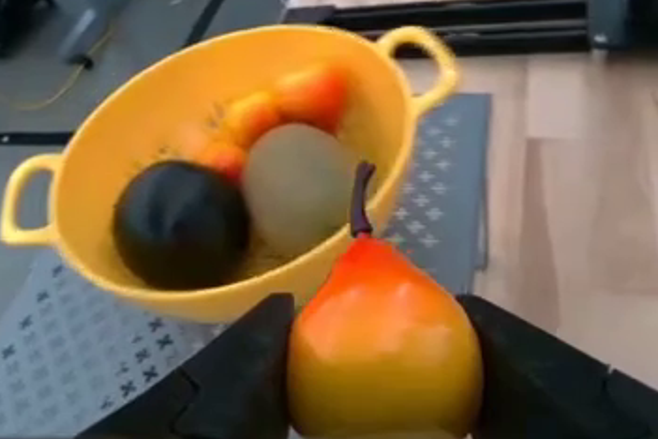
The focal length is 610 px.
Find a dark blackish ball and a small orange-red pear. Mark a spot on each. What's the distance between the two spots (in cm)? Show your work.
Dark blackish ball: at (180, 216), depth ≈ 24.0 cm
Small orange-red pear: at (385, 363), depth ≈ 8.4 cm
Gap across the image ≈ 6.8 cm
Depth gap = 24.0 − 8.4 = 15.6 cm
Straight-line distance = √(gap across the image² + depth gap²) = √(6.8² + 15.6²) = 17.0 cm
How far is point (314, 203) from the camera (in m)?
0.236
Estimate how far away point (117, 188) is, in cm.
27.7
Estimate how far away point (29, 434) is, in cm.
25.9
